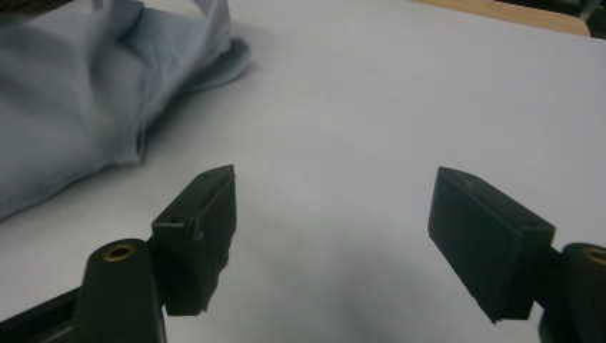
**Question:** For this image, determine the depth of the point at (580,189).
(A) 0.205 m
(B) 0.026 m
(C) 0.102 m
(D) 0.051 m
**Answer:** A

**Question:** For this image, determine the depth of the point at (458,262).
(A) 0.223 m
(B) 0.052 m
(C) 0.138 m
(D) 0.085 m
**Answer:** D

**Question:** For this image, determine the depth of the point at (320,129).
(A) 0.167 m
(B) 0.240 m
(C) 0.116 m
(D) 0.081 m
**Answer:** B

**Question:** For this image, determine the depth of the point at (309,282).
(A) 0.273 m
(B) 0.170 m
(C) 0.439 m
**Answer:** B

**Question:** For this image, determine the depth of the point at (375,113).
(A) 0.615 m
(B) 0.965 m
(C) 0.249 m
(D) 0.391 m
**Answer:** C

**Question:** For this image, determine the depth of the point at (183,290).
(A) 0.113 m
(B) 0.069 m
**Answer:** B

